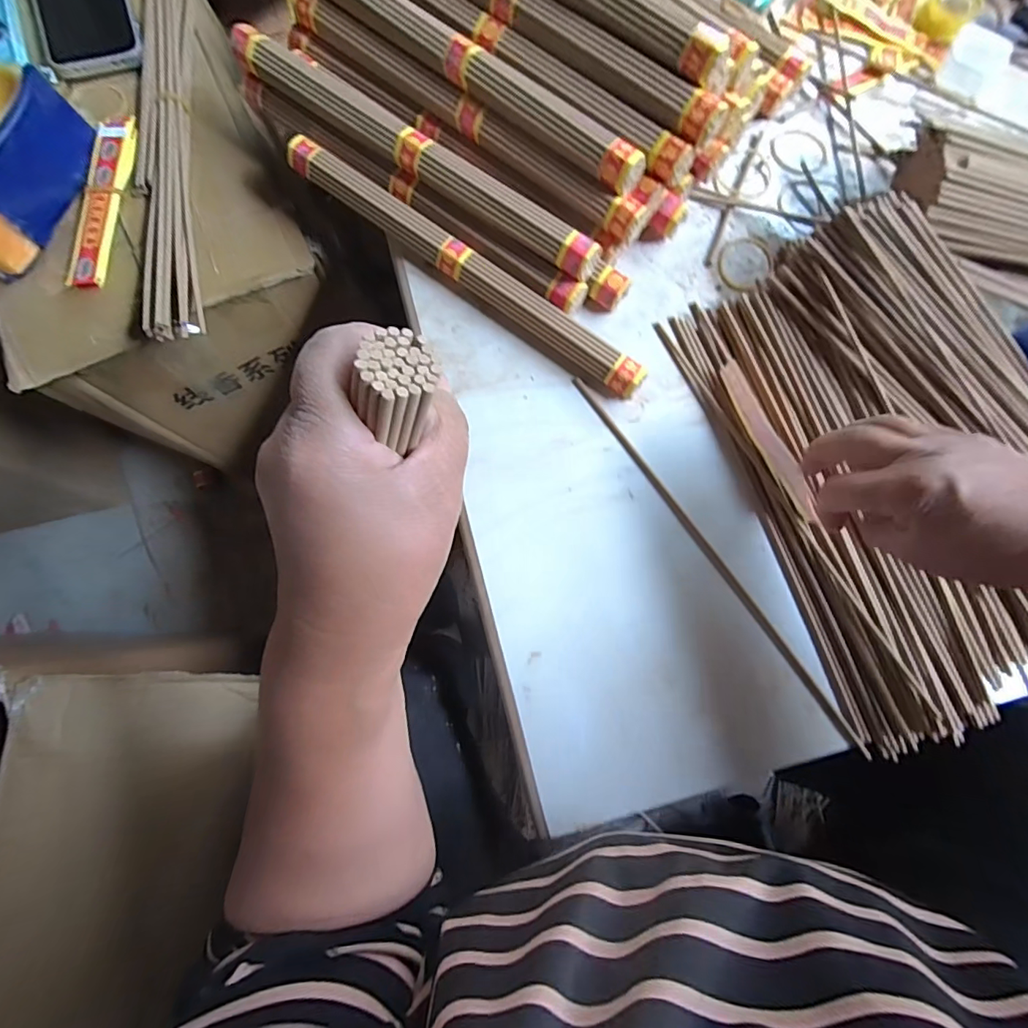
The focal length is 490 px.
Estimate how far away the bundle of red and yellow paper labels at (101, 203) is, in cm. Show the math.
Edges: (122, 119), (87, 289)
Real span ~ 14.3 cm
Apparent span = sqrt((122 - 87)**2 + (289 - 119)**2) = 174 px
Depth = focal length * real span / apparent span = 490 * 14.3 / 174 = 40.3 cm
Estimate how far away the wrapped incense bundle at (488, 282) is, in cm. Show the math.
Edges: (288, 150), (635, 389)
Real span ~ 31.6 cm
Apparent span = sqrt((635 - 288)**2 + (389 - 150)**2) = 421 px
Depth = focal length * real span / apparent span = 490 * 31.6 / 421 = 36.8 cm
